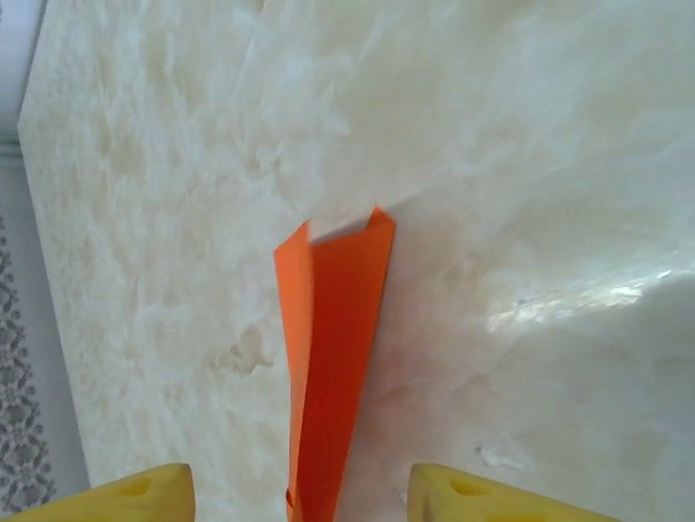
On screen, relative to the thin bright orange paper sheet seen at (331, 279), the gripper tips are lower.
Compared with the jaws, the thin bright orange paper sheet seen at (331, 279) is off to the right.
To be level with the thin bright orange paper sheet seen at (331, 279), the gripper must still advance 12 centimeters.
